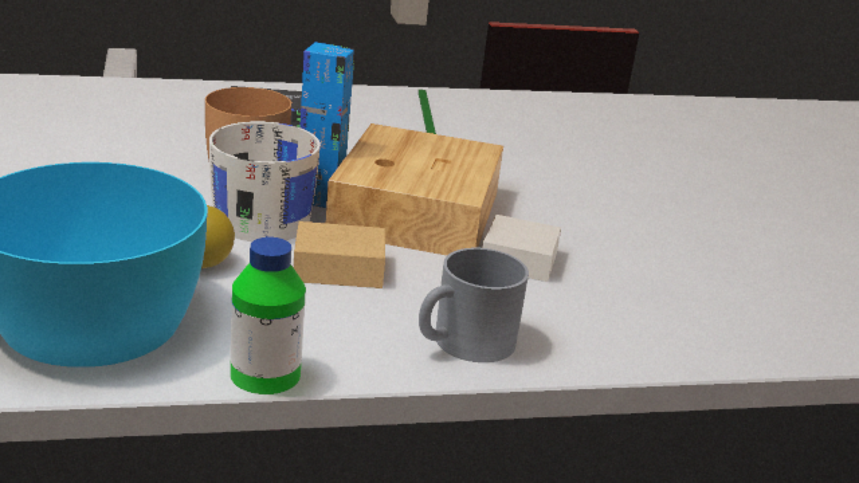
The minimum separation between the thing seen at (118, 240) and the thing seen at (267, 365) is 4.2 cm.
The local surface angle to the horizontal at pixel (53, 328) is 77°.
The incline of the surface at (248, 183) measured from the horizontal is 88°.
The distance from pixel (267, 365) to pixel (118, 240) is 22.2 cm.
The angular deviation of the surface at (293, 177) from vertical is 2°.
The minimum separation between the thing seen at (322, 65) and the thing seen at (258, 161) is 0.6 cm.
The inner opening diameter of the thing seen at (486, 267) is 6.5 cm.
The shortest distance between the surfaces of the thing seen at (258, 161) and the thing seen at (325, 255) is 2.0 cm.
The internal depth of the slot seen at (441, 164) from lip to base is 0.3 cm.
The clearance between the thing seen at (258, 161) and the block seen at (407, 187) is 1.3 cm.
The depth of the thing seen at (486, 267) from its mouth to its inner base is 6.2 cm.
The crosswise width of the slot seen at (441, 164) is 1.7 cm.
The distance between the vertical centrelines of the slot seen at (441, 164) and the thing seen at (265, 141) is 18.2 cm.
